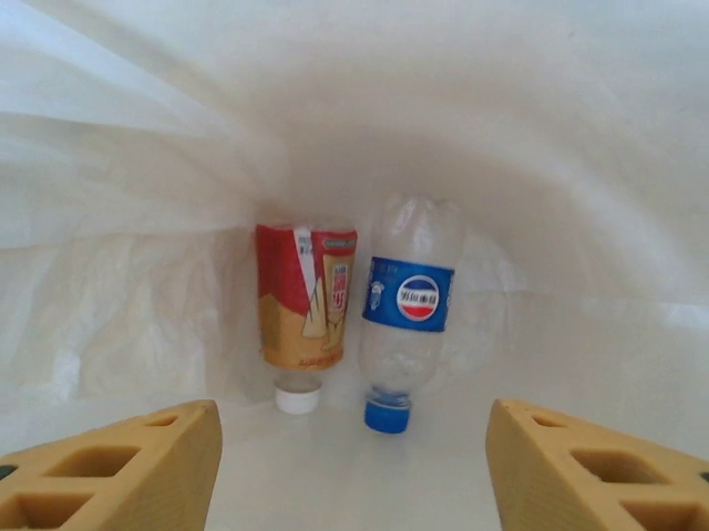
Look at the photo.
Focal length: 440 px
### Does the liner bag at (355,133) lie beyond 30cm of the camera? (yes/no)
no

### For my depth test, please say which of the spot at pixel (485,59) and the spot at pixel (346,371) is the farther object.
I'd go with the spot at pixel (346,371).

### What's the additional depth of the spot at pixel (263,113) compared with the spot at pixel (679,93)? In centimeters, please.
About 5.9cm further away.

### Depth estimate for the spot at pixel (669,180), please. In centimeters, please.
I'd estimate 15.3cm.

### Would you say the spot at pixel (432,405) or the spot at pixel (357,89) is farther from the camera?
The spot at pixel (432,405), I'd say.

